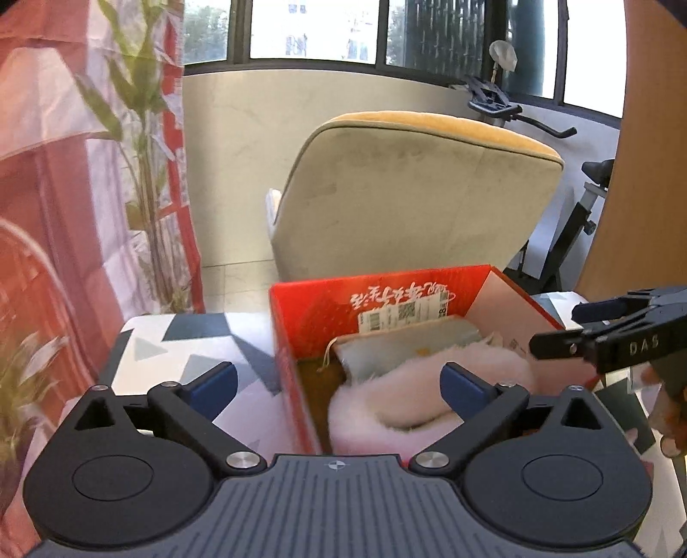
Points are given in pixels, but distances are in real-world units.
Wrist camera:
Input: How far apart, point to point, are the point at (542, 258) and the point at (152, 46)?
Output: 1382 millimeters
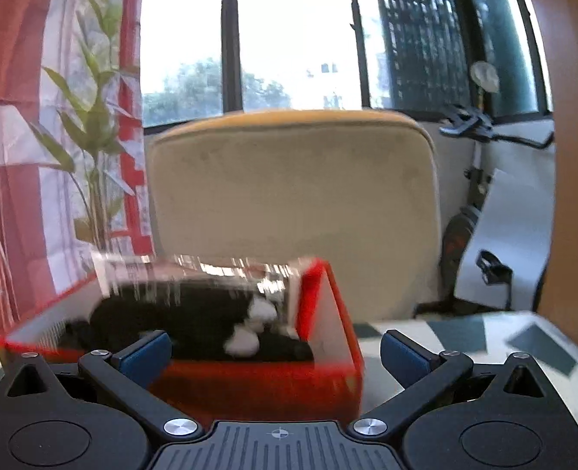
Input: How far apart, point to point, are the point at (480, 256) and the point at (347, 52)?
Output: 1370 millimeters
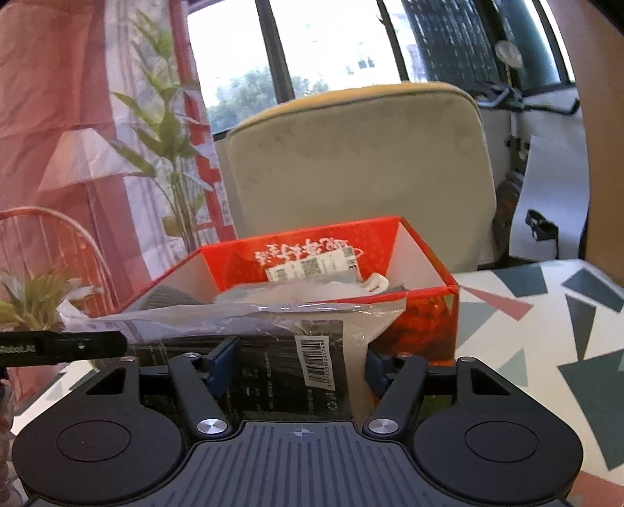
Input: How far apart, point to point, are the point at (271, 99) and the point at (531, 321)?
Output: 1827 millimeters
